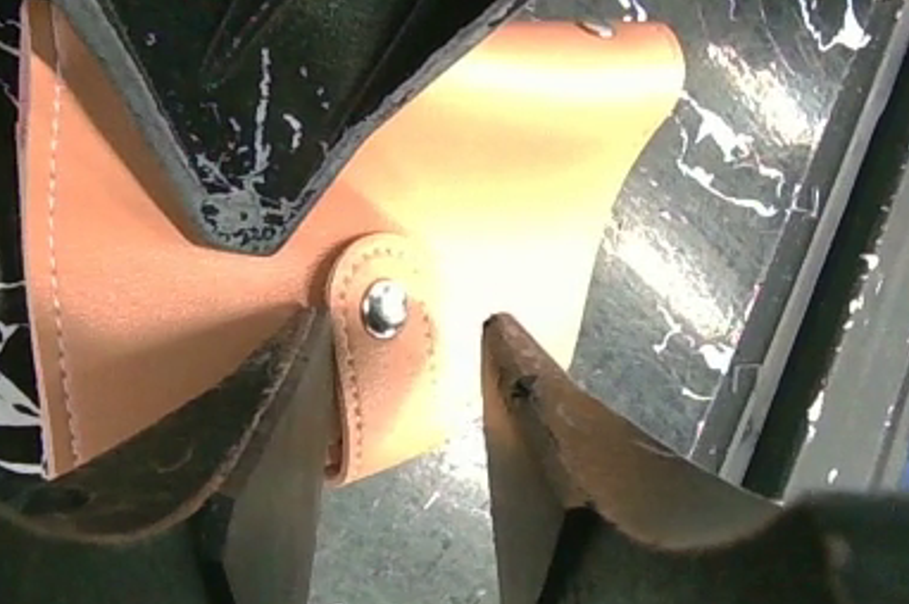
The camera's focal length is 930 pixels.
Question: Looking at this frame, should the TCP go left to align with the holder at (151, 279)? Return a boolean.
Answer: true

